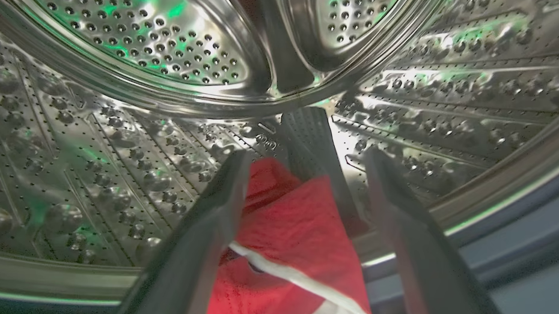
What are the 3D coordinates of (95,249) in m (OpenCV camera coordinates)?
(-0.114, 0.058, 0.199)

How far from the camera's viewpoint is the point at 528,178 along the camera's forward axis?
0.128 metres

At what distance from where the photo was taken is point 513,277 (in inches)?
4.85

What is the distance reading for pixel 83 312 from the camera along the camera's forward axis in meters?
0.165

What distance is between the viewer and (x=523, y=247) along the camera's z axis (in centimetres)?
12.4

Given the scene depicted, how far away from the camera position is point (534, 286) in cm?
11.5

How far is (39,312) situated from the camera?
0.156 metres

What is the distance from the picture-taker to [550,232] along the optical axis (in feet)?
0.378

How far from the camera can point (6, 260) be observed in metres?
0.160

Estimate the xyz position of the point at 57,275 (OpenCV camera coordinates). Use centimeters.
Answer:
(-11.7, 6.2, 16.8)

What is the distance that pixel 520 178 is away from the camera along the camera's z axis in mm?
131
